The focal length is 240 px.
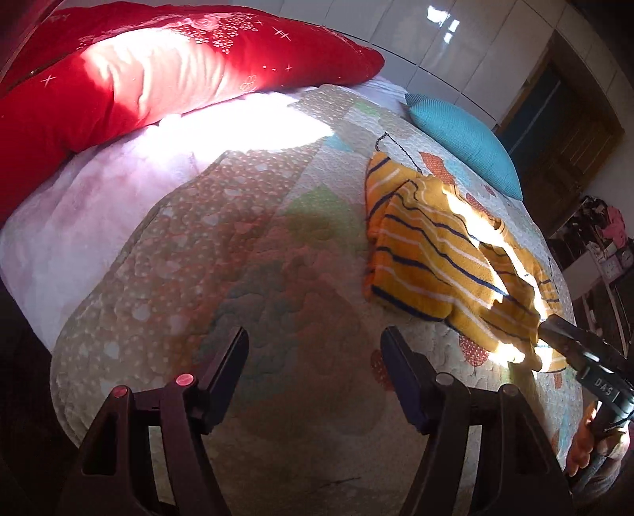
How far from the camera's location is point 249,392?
0.12 m

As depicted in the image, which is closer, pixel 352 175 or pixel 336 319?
pixel 336 319

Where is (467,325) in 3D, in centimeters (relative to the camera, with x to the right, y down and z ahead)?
(14.1, 5.5, 18.8)

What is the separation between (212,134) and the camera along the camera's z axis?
0.26 m

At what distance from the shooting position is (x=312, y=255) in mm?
200

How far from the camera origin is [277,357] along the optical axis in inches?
5.50

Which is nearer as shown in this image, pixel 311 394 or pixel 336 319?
pixel 311 394

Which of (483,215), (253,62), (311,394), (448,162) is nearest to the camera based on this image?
(311,394)

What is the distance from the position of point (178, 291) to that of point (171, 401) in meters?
0.10

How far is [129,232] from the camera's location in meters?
0.15

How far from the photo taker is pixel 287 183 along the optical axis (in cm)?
24.3

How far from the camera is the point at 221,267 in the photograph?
16.3 cm

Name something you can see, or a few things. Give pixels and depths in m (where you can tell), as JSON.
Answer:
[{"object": "teal cushion", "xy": [463, 139], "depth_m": 0.498}, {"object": "red pillow", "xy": [138, 75]}, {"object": "shelf", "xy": [585, 276]}]

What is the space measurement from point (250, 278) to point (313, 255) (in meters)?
0.06

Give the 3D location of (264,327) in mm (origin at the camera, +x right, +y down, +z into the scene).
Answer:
(-32, 39, 148)

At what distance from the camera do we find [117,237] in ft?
0.48

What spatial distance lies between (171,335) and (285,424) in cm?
8.4

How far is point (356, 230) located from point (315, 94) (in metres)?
0.40
